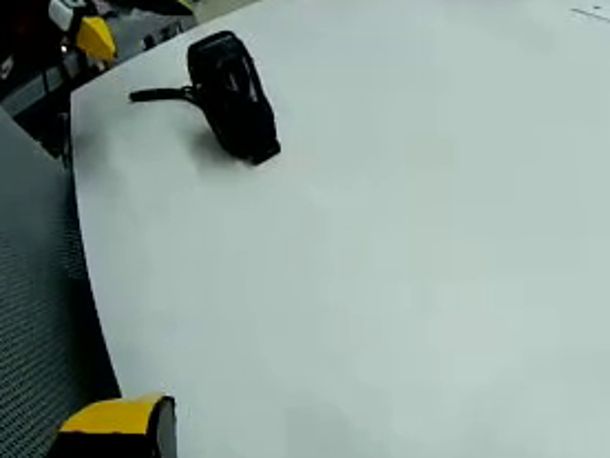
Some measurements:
The tape measure at 228,89 and point 533,268 sit about 0.243 metres from each other.
Point 337,175 lies at a distance from point 409,58 of about 0.189 metres.
Subtracting the depth of point 533,268 from that of the tape measure at 228,89 gives 0.114 metres.
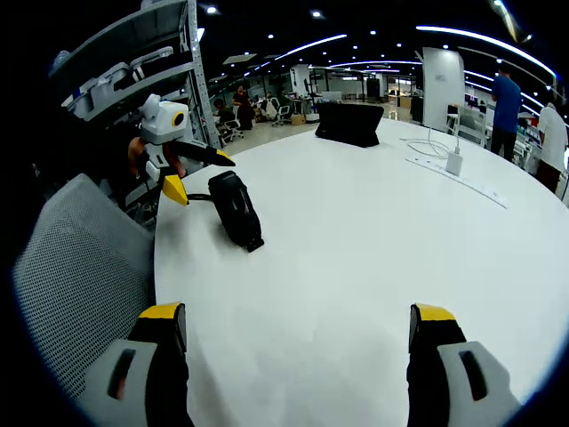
Point 437,164 and the tape measure at 234,208 sit about 0.493 metres from each other.
Point 132,258 lies at a distance from point 405,184 of about 0.504 metres.
Subtracting the depth of point 362,347 from that of point 132,258 gives 0.102 metres.
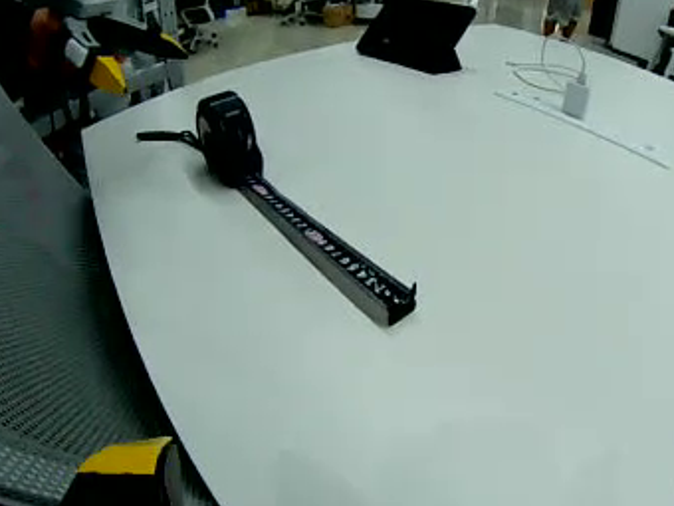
The tape measure at 226,135 and point 476,124 sit about 0.318 metres from each other.
Point 224,38 lies at a distance from point 191,90 of about 4.323 metres.
Subtracting the depth of point 339,354 from that of point 224,38 gives 4.038 metres.
